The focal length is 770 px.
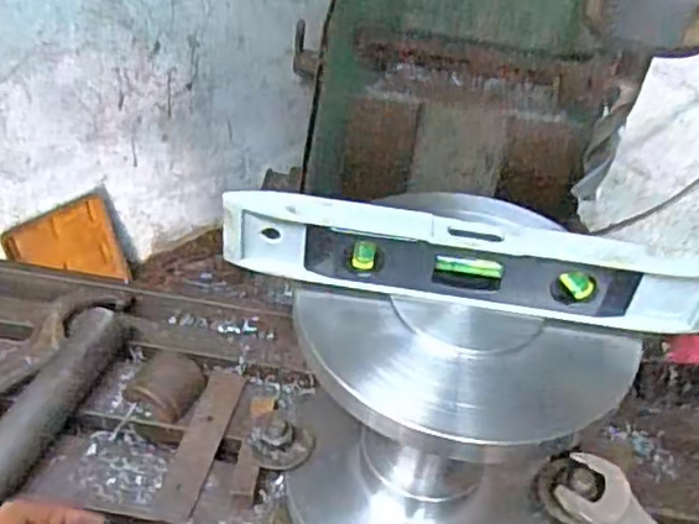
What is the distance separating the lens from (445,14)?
2.706 feet

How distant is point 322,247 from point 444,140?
0.536 m

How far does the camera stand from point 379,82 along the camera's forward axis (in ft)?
2.827

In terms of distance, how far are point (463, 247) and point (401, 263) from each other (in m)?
0.029

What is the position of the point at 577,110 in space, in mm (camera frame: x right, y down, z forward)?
(243, -162, 836)

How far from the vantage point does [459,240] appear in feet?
1.131

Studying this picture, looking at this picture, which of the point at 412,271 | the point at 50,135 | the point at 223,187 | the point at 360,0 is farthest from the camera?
the point at 223,187

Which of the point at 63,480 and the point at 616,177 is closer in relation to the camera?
the point at 63,480

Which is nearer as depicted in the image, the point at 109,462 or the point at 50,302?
the point at 109,462

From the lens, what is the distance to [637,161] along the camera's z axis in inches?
66.31

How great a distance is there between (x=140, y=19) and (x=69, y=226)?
480 mm

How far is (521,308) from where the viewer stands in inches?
14.23

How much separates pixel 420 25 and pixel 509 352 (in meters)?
0.551

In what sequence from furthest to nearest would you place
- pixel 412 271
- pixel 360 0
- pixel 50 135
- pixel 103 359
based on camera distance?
1. pixel 50 135
2. pixel 360 0
3. pixel 103 359
4. pixel 412 271

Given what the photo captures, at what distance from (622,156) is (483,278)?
4.773 ft

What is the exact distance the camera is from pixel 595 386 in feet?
1.193

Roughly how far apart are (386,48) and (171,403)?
0.504 meters

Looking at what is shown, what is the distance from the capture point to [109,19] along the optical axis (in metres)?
1.529

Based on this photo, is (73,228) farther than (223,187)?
No

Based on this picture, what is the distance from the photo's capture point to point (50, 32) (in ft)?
4.782

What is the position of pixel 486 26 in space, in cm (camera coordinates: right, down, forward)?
(14.5, -24.9, 82.0)

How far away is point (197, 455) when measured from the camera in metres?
0.482

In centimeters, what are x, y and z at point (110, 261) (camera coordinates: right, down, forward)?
(-56.2, -0.1, 179.7)
